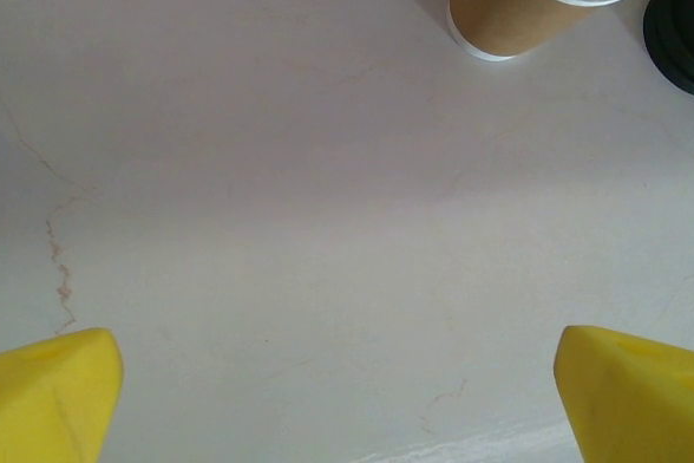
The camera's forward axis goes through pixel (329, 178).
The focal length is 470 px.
**Question:** If the gripper had to move its fingertip point to the tan lidless paper cup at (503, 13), what x, y, z displacement in inches along the camera axes (x right, y down, z forward) would that be?
**Answer:** (3.6, -4.8, 6.0)

